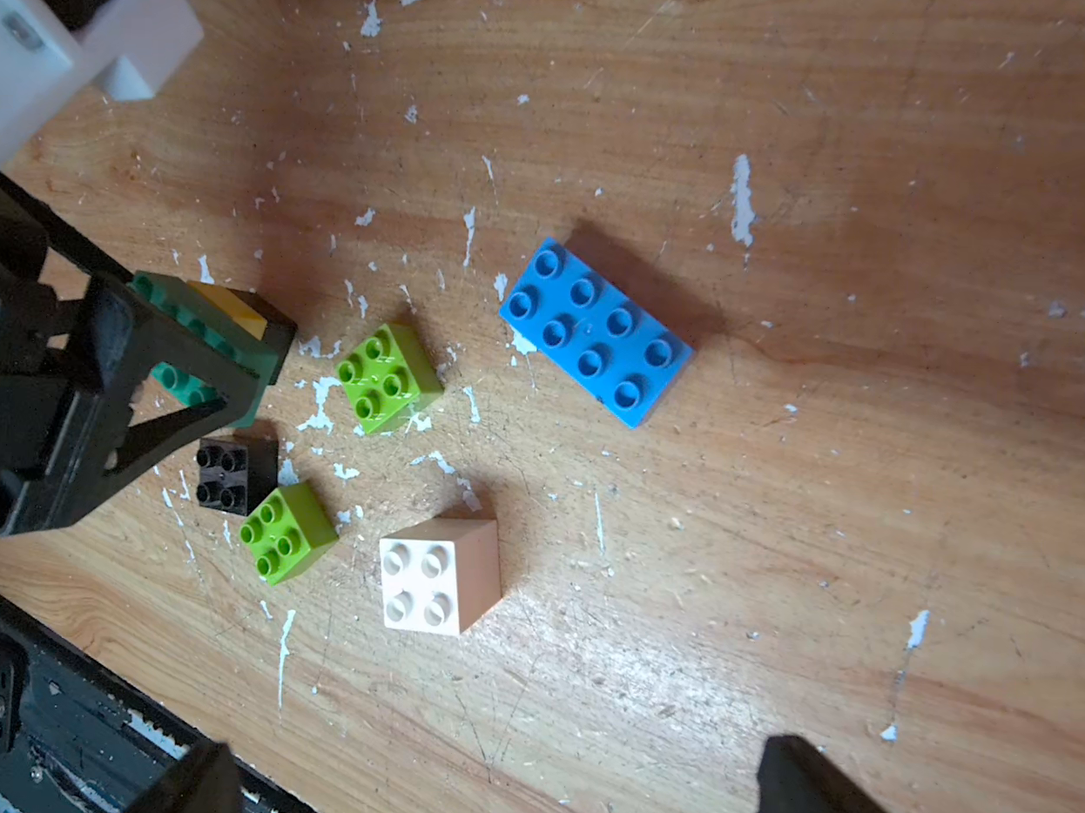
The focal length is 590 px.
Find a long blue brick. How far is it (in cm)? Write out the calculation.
Location: (598, 331)
Opposite edges: (522, 277), (664, 391)
Apparent span = sqrt((664 - 522)**2 + (391 - 277)**2) = 182 px
Real span ~ 6.3 cm
Distance = focal length * real span / apparent span = 590 * 6.3 / 182 = 20.4 cm
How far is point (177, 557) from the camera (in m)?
0.324
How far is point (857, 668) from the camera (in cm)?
19.2
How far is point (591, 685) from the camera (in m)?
0.229
